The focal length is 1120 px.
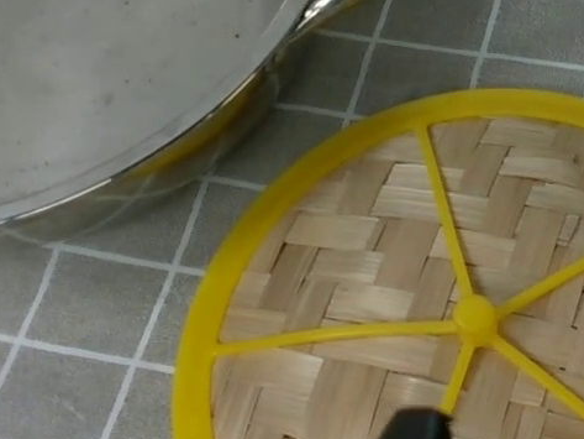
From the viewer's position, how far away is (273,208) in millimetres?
433

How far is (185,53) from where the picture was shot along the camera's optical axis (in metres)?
0.495

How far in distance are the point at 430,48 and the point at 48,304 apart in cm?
18.2

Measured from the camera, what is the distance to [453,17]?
47.1 cm

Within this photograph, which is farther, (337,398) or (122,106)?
(122,106)

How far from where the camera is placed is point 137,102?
19.28 inches

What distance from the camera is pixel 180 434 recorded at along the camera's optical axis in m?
0.399

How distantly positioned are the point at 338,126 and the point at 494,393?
0.483ft

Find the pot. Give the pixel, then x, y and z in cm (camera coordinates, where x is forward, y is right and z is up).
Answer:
(41, 16), at (52.9, -10.9, 9.0)

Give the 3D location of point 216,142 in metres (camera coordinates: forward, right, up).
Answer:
(0.434, -0.028, 0.029)

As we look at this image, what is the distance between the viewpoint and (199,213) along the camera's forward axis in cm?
46.2

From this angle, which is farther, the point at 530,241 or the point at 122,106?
the point at 122,106

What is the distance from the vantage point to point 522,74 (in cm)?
44.9

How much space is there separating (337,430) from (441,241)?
7.4 cm

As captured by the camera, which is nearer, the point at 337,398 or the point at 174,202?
the point at 337,398

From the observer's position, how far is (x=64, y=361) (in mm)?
448

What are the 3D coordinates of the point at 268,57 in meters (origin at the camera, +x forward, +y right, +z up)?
(0.394, -0.008, 0.056)

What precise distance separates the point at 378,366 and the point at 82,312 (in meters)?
0.134
